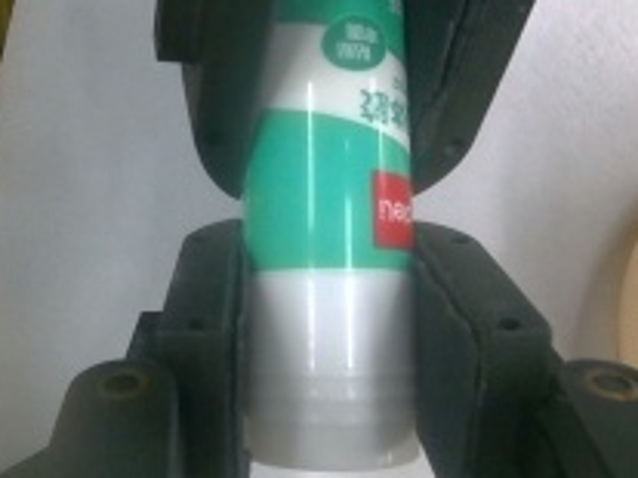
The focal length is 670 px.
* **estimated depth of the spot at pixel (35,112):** 14.7 cm
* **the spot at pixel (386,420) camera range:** 7.5 cm
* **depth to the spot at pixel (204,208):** 15.1 cm
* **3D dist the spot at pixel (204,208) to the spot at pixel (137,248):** 1.8 cm
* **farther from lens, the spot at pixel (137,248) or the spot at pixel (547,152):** the spot at pixel (547,152)
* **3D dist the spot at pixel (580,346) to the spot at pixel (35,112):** 13.8 cm
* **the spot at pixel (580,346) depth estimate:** 16.5 cm
